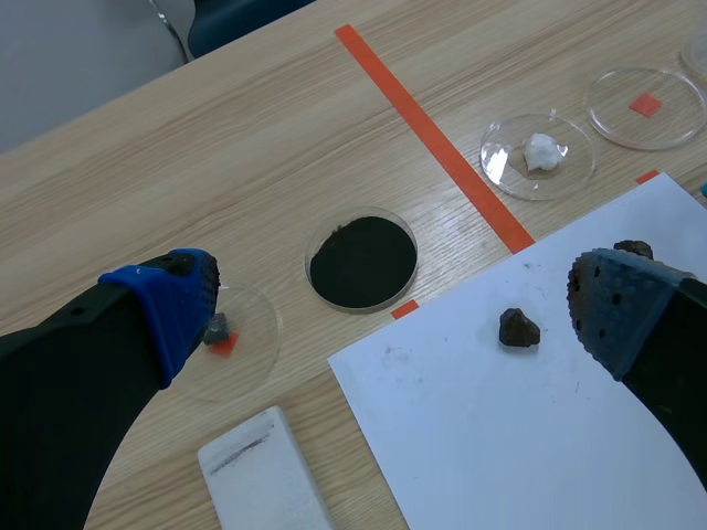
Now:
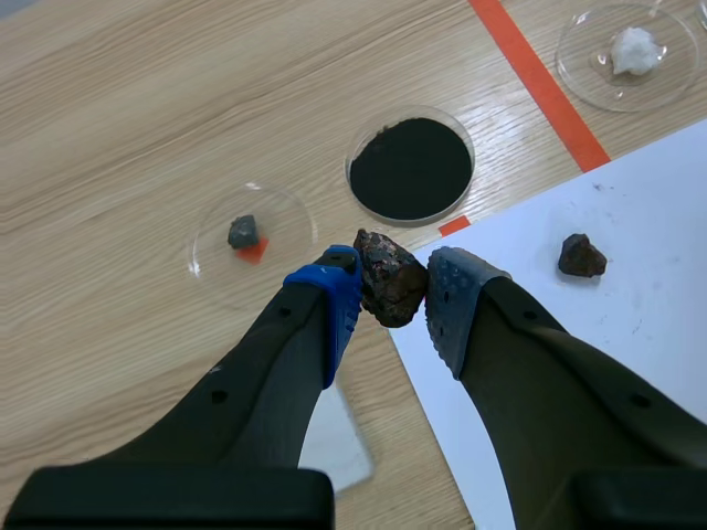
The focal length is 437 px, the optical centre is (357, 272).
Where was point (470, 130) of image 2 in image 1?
[413, 224]
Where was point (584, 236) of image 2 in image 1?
[518, 310]
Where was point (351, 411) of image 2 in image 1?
[318, 490]
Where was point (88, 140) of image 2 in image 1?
[74, 254]
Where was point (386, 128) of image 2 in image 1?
[340, 227]
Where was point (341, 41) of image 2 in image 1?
[298, 156]
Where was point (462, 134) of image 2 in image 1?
[406, 228]
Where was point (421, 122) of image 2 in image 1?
[370, 219]
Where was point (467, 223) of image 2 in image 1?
[416, 306]
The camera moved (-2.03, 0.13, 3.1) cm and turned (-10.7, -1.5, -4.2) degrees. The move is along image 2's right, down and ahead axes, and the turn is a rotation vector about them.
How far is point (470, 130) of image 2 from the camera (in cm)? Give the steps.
Match in image 1: (413, 224)
Lens distortion: small
Corrected for the turn = (413, 224) rotated by (10.7, 1.5, 4.2) degrees = (434, 143)
Shift in x = 434 - 470 = -36 px
Pixels from centre = 434 - 357 = 77 px
Depth = (focal length * move right - pixels from centre * move ahead) / shift = (437 * (-2.03) - 77 * 3.1) / (-36) = (-887.11 - 238.7) / (-36) = -1125.81 / (-36) = 31.3 cm
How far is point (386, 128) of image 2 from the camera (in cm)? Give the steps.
Match in image 1: (340, 227)
Lens distortion: small
Corrected for the turn = (340, 227) rotated by (10.7, 1.5, 4.2) degrees = (358, 141)
Shift in x = 358 - 386 = -28 px
Pixels from centre = 358 - 357 = 1 px
Depth = (focal length * move right - pixels from centre * move ahead) / shift = (437 * (-2.03) - 1 * 3.1) / (-28) = (-887.11 - 3.1) / (-28) = -890.21 / (-28) = 31.8 cm
